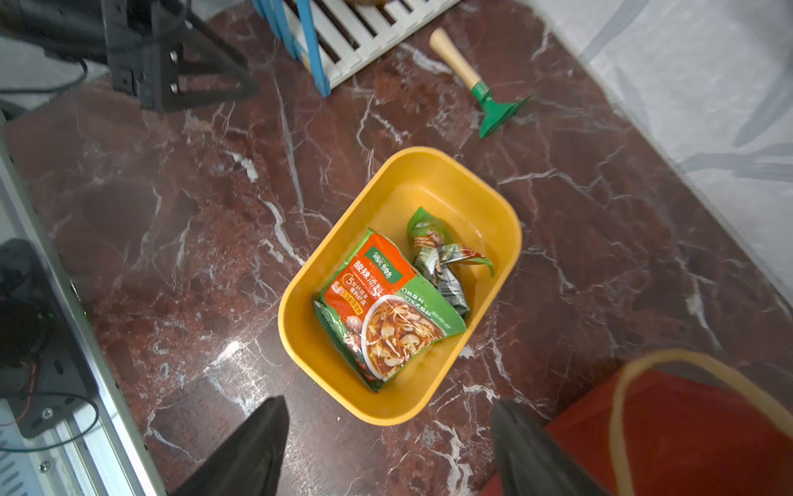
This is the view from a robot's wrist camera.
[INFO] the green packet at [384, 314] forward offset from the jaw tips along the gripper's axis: 18.3 cm.
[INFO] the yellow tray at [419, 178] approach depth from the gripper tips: 27.0 cm.
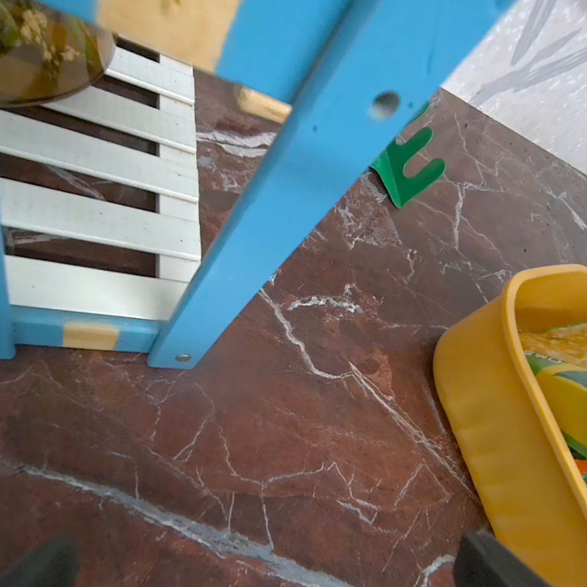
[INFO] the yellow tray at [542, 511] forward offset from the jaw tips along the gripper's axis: 7.6 cm.
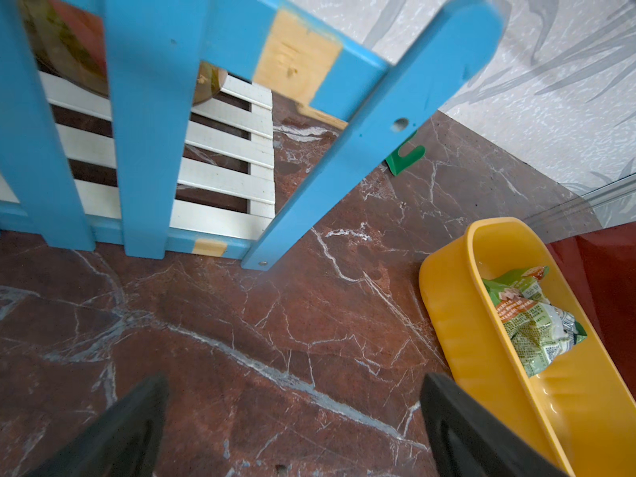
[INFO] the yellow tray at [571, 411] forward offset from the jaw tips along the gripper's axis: 10.6 cm.
